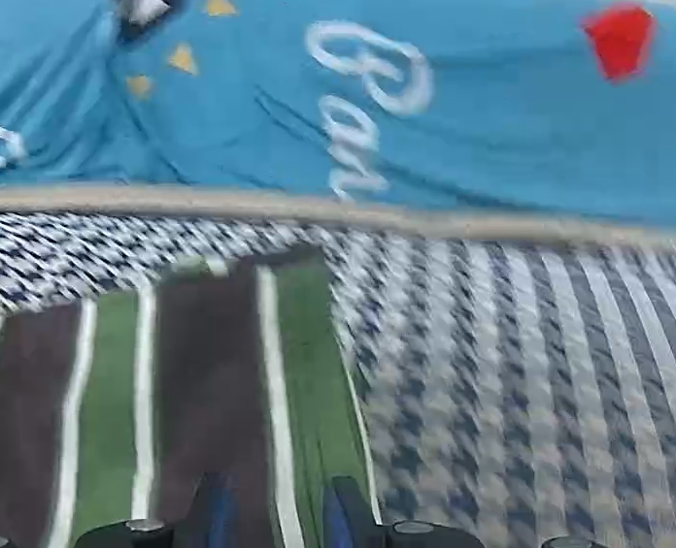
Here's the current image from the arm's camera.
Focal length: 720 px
(1) At what distance from the camera does the striped cloth at pixel column 125, row 427 appear?
[A] 26.4 centimeters
[B] 13.8 centimeters
Solution: A
(2) So is the bed cover at pixel column 659, row 427 further from the camera than 10 centimeters, would you say?
[A] Yes
[B] No
Solution: A
(3) Is the distance from the camera to pixel column 377, row 69 smaller than the distance from the camera to pixel column 359, row 377?
[A] Yes
[B] No
Solution: B
(4) Depth reading at the blue printed sheet at pixel column 465, row 107?
[A] 48.6 centimeters
[B] 79.8 centimeters
[C] 130.8 centimeters
Solution: A
(5) What distance separates pixel column 551, row 74 from the camera?
[A] 47.9 centimeters
[B] 24.4 centimeters
Solution: A
(6) Does pixel column 598, row 437 or pixel column 108, row 124 sit farther from the camera?
[A] pixel column 108, row 124
[B] pixel column 598, row 437
Solution: A
